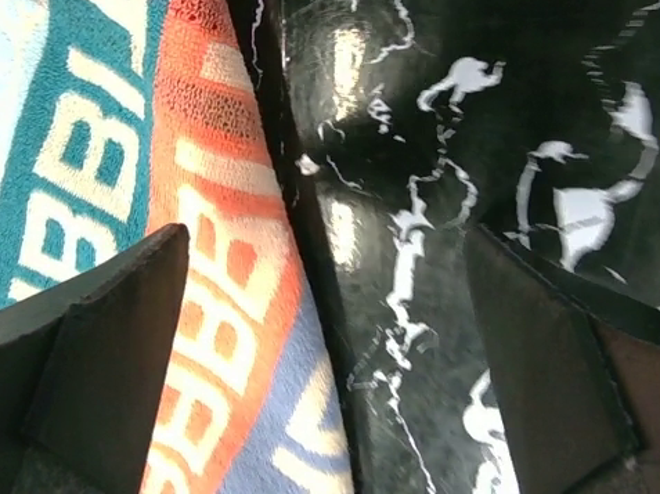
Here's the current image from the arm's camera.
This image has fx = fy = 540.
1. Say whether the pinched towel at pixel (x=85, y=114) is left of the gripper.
Yes.
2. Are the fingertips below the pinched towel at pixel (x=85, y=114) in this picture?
Yes.
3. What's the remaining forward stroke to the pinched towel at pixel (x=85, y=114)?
Around 5.1 cm.
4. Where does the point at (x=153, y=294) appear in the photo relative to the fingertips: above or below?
Below.
